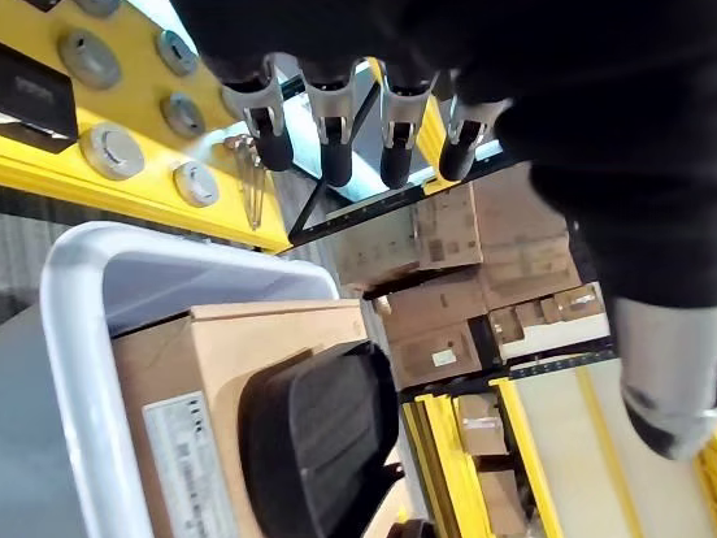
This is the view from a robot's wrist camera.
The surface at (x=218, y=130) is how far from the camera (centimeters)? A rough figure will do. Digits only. 88
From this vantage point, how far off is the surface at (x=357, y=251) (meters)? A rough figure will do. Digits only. 1.57
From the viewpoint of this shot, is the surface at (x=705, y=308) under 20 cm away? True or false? True
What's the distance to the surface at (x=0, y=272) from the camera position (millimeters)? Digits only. 576
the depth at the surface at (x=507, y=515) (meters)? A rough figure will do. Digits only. 1.69
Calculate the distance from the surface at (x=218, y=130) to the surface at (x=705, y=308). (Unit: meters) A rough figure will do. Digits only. 0.91
